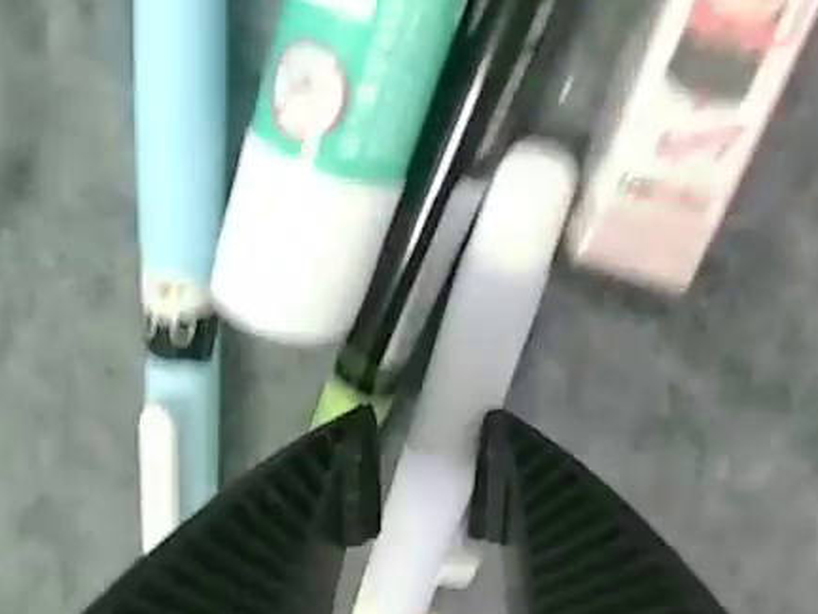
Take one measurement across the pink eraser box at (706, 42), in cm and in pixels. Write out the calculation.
Actual span ≈ 1.7 cm
Opposite edges: (655, 19), (785, 80)
Span in pixels = √((785 − 655)² + (80 − 19)²) = 144 px
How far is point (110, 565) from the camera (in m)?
0.147
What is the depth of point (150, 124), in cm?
10.5
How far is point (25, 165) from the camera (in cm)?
11.6
